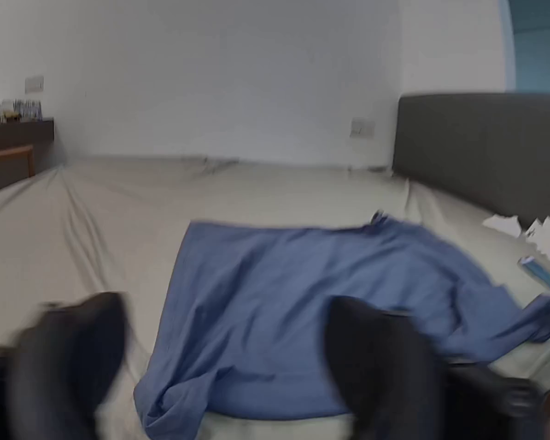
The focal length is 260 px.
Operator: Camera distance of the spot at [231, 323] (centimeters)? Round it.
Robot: 34
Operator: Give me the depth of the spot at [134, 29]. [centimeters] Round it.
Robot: 107
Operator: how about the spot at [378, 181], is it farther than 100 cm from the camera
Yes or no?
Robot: Yes
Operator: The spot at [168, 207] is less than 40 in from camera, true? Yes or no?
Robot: Yes
